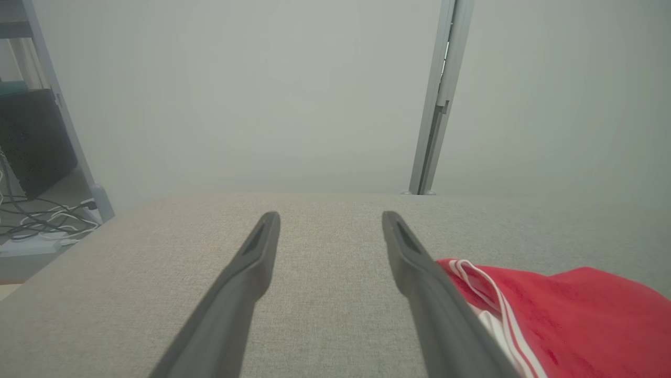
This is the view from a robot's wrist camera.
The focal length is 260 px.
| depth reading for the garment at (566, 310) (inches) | 7.7 |
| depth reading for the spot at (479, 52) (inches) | 24.3 |
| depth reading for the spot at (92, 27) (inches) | 22.4 |
